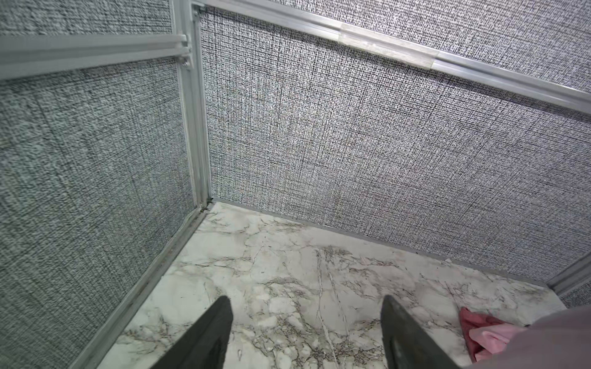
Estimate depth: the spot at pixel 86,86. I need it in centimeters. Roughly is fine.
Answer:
29 centimeters
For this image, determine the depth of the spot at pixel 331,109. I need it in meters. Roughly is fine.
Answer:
0.50 meters
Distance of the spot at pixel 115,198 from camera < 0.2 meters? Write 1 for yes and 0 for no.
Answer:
0
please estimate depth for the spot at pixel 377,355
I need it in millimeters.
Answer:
418 millimeters
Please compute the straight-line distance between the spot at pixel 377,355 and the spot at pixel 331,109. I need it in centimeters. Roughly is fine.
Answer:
51 centimeters
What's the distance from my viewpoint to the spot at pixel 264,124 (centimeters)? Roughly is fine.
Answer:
54 centimeters
